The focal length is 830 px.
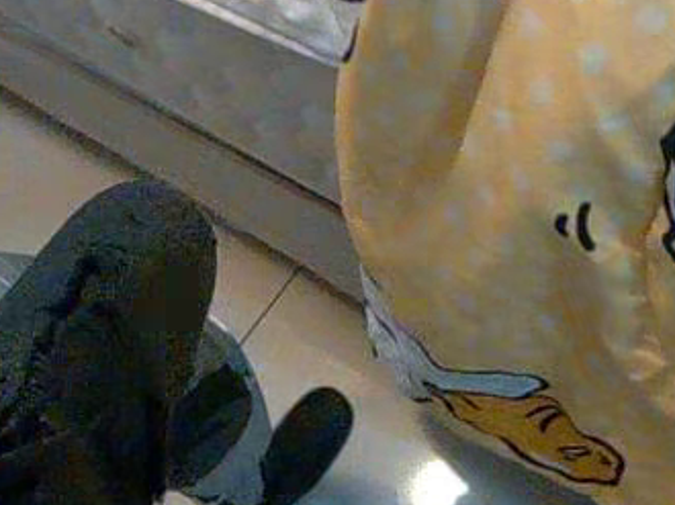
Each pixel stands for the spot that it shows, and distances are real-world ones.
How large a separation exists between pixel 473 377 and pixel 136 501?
1.400 feet

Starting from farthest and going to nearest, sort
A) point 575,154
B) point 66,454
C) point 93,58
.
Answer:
point 93,58 → point 575,154 → point 66,454

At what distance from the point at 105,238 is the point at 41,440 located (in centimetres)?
2.4

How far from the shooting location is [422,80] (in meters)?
0.372

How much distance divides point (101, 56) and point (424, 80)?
0.454m

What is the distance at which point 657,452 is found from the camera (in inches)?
17.31

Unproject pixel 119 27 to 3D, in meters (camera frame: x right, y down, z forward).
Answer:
(-0.171, -0.178, 0.656)

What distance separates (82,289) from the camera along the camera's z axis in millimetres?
78

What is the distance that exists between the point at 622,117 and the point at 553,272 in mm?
93

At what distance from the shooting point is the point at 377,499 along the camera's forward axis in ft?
2.670

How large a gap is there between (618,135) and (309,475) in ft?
1.839

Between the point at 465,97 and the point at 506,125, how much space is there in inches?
1.17

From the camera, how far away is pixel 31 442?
67mm

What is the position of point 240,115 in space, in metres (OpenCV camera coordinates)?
(-0.074, -0.105, 0.636)

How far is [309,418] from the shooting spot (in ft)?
2.609

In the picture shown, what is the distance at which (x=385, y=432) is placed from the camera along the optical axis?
835 millimetres

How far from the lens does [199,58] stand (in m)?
0.600

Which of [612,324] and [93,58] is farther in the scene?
[93,58]

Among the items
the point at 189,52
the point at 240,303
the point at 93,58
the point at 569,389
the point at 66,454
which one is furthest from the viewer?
the point at 240,303

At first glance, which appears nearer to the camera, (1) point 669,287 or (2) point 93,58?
(1) point 669,287

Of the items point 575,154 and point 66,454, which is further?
point 575,154

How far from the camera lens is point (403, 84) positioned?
381mm

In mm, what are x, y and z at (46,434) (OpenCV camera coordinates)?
(-22, 14, 68)
